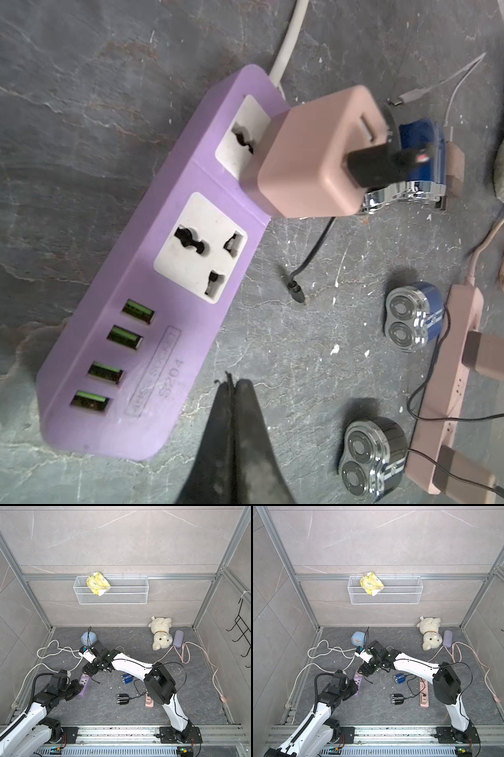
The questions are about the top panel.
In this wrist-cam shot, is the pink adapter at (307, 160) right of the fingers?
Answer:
Yes
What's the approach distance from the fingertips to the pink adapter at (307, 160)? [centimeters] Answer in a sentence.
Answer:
The axial distance from the jaws to the pink adapter at (307, 160) is 3 cm.
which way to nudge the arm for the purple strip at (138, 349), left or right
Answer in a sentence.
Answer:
Relative to the end effector, the purple strip at (138, 349) falls on the left.
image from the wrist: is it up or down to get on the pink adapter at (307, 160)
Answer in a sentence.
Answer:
To aim directly at the pink adapter at (307, 160), the end effector must shift, in its own camera frame, up.
